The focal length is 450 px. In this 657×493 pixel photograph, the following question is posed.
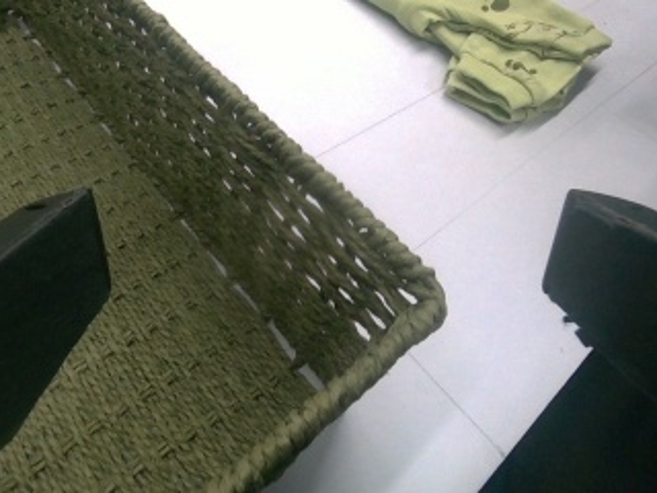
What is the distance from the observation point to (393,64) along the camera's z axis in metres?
0.38

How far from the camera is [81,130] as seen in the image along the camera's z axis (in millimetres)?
276

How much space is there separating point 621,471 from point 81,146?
349 mm

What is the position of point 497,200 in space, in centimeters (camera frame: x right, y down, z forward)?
(11.6, -3.2, 31.5)

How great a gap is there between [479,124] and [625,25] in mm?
265

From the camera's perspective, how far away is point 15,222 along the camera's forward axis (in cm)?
6.8

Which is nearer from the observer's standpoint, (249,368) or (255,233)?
(255,233)

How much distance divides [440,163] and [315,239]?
198 millimetres

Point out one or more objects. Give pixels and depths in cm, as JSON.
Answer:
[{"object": "garment", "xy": [506, 52], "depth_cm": 37.8}]

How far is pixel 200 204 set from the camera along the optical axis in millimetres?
225

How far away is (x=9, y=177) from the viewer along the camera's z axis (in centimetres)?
24.7

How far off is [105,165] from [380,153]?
183 millimetres

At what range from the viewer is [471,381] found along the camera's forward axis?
0.24 metres

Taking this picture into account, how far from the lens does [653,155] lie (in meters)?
0.38

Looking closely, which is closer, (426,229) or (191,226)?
(191,226)

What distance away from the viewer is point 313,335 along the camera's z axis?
19.6 cm

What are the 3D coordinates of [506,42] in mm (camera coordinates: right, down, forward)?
(146, -169, 378)

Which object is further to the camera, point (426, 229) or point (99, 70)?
point (426, 229)
